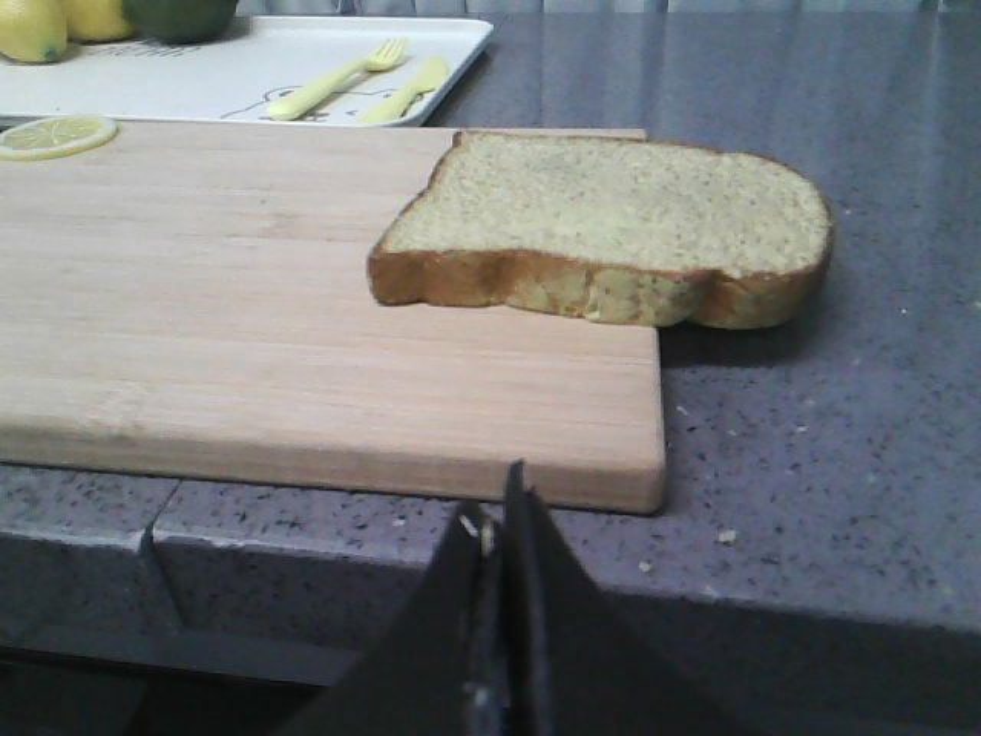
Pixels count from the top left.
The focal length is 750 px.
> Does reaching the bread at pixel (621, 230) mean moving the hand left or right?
Right.
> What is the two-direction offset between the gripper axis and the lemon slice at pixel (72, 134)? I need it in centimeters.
Left 21.3 centimeters; up 3.8 centimeters.
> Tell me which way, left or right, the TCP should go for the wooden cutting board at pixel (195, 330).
Left.
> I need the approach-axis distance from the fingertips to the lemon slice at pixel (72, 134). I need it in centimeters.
29.8 centimeters.
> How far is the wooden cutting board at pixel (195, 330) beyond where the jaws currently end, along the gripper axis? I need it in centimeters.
12.4 centimeters.
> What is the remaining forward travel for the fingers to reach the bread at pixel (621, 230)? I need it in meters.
0.147 meters.
